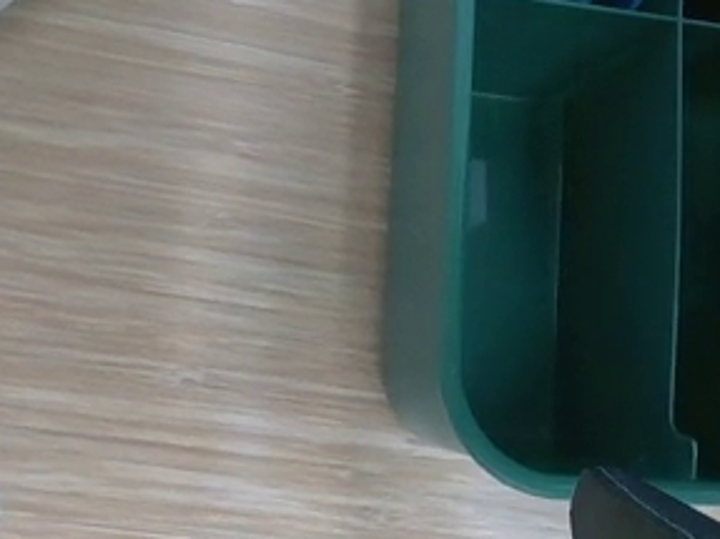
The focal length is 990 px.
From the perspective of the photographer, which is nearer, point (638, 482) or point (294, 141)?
point (638, 482)

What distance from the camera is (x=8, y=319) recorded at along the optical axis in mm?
268

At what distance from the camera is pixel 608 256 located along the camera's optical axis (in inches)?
10.94

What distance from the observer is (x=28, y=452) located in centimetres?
26.3

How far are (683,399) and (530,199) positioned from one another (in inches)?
3.11

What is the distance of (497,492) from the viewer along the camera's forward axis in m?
0.295

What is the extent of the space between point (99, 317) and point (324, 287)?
66mm

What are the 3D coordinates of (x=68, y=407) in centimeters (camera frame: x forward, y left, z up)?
(26.8, 8.1, -3.8)

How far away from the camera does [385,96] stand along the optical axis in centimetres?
30.5

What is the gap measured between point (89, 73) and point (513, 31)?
0.388ft

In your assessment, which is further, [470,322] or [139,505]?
[470,322]

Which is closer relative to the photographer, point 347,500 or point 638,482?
point 638,482

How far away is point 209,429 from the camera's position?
276mm

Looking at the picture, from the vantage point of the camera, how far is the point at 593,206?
290 millimetres

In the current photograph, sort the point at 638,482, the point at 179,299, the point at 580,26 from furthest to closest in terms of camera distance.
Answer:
1. the point at 179,299
2. the point at 580,26
3. the point at 638,482

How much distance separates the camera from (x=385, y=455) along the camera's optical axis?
0.288 metres

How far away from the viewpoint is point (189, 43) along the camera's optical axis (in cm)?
29.2

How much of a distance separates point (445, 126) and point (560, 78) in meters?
0.083

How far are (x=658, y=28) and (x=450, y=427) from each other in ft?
0.390

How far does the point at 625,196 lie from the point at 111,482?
161 mm

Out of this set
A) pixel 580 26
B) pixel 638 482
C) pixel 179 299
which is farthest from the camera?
pixel 179 299

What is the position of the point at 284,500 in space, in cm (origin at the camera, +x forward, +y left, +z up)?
(27.8, 2.2, -6.6)

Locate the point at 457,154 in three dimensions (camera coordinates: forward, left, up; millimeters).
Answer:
(218, -21, 24)
